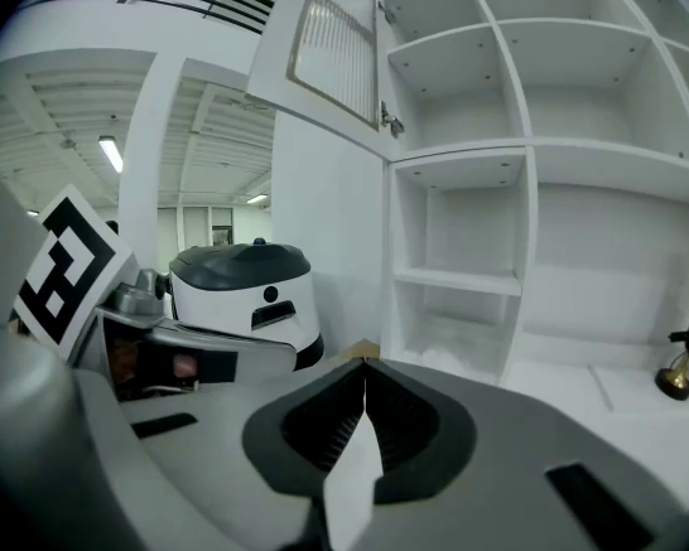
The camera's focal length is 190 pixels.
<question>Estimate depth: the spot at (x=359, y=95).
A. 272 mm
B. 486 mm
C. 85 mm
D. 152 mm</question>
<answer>A</answer>
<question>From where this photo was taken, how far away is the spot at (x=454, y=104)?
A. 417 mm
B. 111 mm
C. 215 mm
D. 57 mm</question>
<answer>A</answer>
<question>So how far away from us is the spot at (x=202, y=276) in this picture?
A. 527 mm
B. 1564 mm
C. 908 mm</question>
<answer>A</answer>
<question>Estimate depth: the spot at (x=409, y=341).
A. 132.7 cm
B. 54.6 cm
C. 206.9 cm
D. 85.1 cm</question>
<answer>B</answer>
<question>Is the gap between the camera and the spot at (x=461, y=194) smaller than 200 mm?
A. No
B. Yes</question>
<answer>A</answer>
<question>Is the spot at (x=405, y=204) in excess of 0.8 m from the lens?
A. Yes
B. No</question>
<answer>B</answer>
